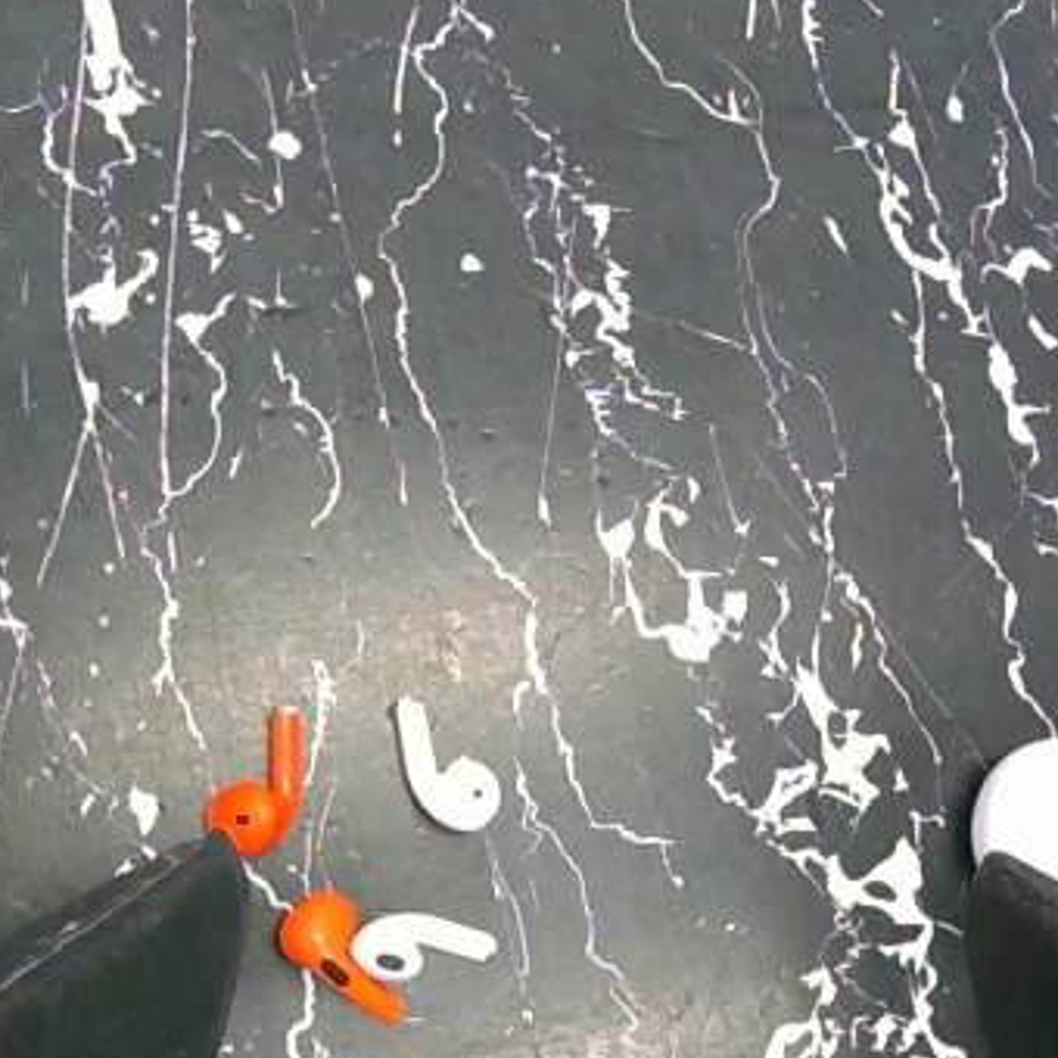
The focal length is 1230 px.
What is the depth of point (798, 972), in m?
0.302
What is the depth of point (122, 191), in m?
0.264
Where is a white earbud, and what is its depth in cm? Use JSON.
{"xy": [458, 791], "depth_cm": 27.3}
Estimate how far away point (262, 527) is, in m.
0.268
